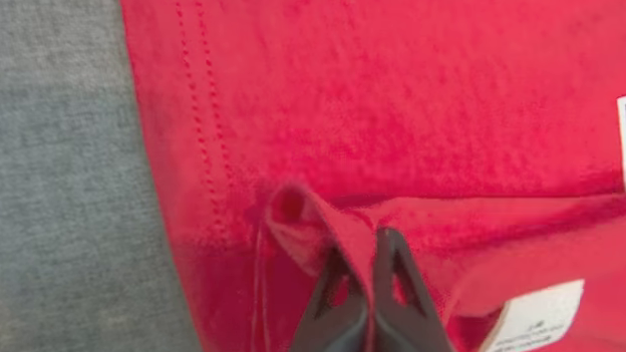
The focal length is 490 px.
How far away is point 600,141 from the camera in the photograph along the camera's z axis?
155mm

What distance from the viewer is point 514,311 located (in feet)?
0.416

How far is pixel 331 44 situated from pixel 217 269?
65mm

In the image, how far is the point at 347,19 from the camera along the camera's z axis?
0.133 meters

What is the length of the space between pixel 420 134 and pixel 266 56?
47mm

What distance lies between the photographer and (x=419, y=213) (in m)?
0.126

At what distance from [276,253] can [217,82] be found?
44mm

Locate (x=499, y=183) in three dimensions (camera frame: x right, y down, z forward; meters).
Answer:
(0.057, 0.002, 0.144)

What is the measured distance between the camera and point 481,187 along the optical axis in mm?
142

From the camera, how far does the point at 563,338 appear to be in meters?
0.145

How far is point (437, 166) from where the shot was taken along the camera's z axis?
0.138 m

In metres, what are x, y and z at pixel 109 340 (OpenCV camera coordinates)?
(-0.047, 0.039, 0.115)

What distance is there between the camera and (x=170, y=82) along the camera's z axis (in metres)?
0.119

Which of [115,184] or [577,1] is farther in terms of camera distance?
[577,1]

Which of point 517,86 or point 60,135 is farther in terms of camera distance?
point 517,86

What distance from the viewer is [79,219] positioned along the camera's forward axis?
11.4cm

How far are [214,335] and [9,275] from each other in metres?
0.047

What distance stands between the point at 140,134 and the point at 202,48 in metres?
0.025

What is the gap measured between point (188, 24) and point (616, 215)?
13.6 centimetres

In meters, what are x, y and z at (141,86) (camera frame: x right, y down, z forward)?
(-0.038, -0.020, 0.116)
